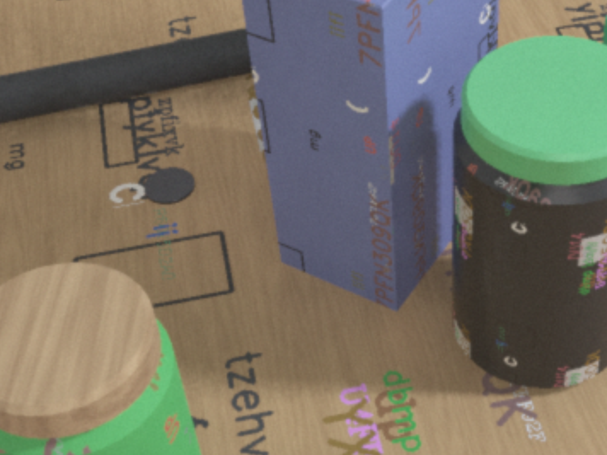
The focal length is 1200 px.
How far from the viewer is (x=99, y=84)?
0.65 m

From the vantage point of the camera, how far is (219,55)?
0.66 meters

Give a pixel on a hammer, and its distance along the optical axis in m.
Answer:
[2, 101], 0.649 m

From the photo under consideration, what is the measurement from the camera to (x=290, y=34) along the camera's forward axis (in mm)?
467

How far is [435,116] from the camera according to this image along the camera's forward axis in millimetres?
507

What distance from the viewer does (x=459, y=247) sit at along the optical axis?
0.48 metres

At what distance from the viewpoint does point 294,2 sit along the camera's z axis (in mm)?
455

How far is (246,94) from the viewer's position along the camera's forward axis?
2.193 ft

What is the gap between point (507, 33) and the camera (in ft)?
2.26
